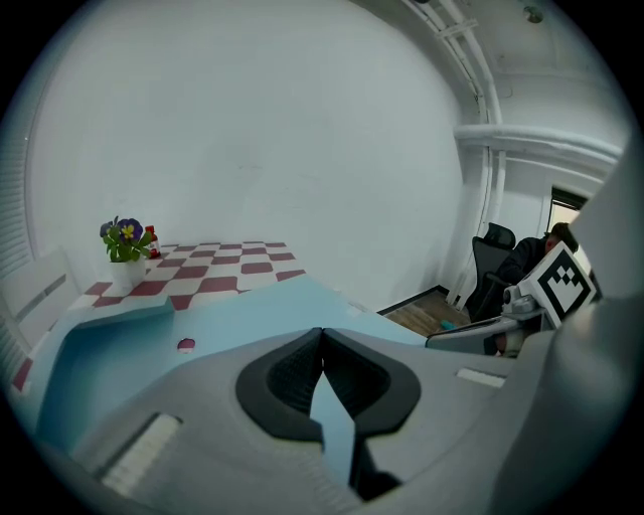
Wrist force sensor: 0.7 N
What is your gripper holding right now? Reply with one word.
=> Nothing
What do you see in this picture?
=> A fisheye view over a gripper shows a table with a red and white checkered surface and a potted plant, with a white wall behind it and a person beside a black chair on the right.
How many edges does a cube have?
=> A cube has 12 edges.
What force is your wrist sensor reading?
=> 0.7 N
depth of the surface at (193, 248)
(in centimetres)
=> 46.2 cm
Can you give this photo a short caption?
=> Potted flowers on a checkered table
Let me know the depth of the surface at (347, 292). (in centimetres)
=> 102.6 cm
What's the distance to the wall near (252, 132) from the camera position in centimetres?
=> 46.5 cm
